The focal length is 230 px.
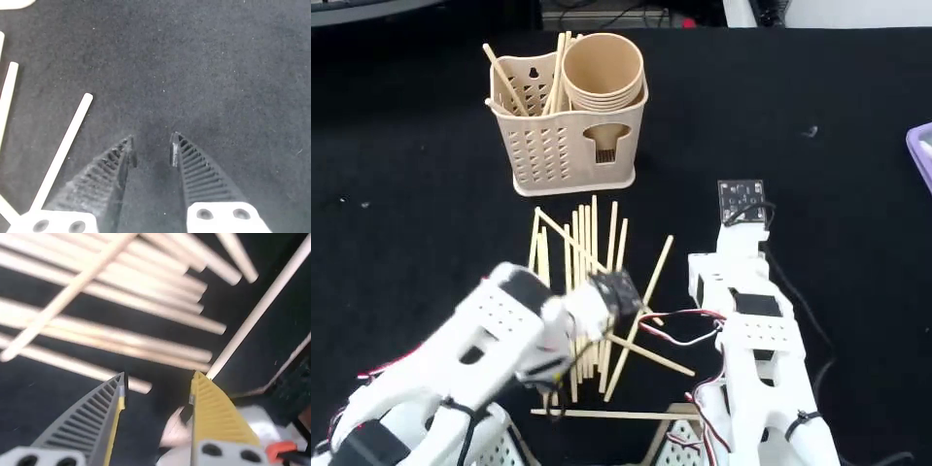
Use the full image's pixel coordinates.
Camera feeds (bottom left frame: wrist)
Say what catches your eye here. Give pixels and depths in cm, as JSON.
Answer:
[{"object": "chopsticks", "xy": [121, 294], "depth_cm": 12.8}]

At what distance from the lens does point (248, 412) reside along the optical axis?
17.5 centimetres

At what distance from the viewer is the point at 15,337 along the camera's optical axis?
5.34 inches

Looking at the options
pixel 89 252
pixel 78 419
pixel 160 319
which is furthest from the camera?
pixel 160 319

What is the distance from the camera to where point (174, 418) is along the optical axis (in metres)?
0.178

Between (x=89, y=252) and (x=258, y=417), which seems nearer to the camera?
(x=89, y=252)

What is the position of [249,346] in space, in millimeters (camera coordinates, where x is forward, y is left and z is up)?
(151, -62, 2)

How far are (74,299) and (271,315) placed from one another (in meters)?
0.117

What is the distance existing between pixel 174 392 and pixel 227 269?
0.292 feet

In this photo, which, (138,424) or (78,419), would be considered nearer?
(78,419)

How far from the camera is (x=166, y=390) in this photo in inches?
6.45

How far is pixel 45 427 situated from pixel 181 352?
117mm

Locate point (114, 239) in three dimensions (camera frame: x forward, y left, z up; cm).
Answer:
(11.3, 2.1, 5.6)

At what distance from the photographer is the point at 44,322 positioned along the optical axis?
132 millimetres

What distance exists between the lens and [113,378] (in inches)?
4.81

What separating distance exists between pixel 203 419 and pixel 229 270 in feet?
0.264

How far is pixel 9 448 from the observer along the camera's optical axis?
6.93 inches

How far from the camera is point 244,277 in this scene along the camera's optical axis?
127mm
